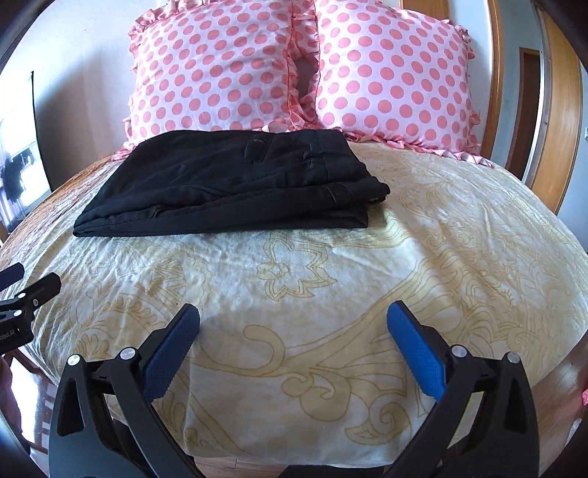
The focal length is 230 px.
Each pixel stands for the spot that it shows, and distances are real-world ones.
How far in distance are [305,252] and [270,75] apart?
1.394 feet

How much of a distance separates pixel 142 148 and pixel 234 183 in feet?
0.717

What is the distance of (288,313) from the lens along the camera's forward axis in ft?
0.387

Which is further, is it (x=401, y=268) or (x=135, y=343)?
(x=401, y=268)

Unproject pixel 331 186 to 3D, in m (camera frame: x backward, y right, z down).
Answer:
(-0.165, 0.028, -0.040)

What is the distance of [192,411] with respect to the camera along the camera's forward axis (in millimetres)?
72

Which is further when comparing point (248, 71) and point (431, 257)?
point (248, 71)

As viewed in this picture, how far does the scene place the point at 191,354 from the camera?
0.315ft

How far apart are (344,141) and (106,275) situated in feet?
0.946

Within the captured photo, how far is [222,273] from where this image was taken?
140 mm

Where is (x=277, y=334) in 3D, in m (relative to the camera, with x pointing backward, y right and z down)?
(-0.108, -0.008, 0.048)

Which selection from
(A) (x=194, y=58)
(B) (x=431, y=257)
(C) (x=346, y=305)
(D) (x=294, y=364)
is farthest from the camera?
(A) (x=194, y=58)

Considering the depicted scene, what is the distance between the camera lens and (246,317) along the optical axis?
0.379ft

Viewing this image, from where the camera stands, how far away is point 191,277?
13.7 centimetres

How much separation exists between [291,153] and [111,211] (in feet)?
0.641

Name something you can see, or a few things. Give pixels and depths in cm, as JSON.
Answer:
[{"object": "pants", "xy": [235, 183], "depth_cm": 17.6}]

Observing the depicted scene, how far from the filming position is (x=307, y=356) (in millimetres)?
98

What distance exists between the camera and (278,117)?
0.419 m
